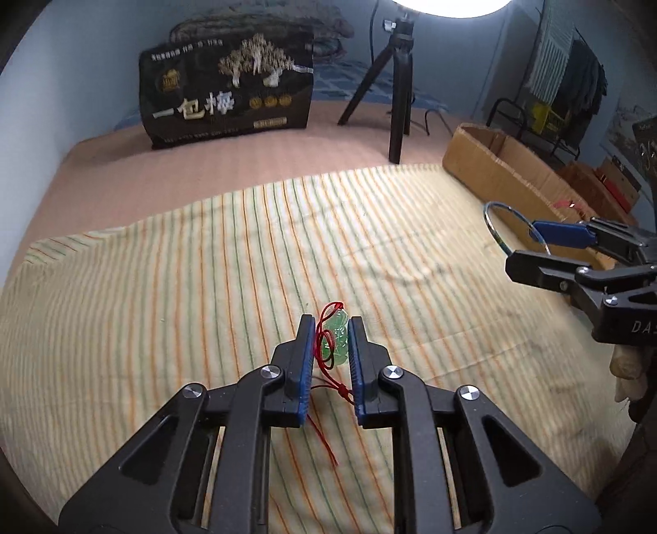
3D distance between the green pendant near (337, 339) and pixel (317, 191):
16 centimeters
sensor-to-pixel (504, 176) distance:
22 centimeters
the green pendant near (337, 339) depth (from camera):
12 centimeters
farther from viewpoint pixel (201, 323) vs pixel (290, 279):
pixel (290, 279)
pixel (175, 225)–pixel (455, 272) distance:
24 centimeters
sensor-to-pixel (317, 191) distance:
23 centimeters
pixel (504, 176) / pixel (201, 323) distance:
31 centimeters
